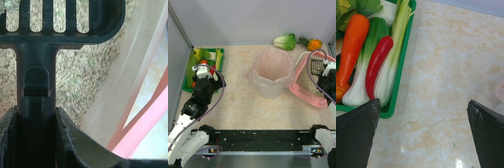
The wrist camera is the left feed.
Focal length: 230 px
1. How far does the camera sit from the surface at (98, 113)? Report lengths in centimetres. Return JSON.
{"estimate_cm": 29.1}
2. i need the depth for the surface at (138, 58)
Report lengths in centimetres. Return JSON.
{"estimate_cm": 26.5}
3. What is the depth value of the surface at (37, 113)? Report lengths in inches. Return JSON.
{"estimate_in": 4.7}
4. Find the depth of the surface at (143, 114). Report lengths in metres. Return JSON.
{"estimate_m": 0.215}
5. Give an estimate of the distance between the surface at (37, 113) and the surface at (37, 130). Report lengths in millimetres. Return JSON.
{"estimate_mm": 9}
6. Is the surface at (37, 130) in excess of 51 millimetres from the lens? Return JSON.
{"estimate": true}
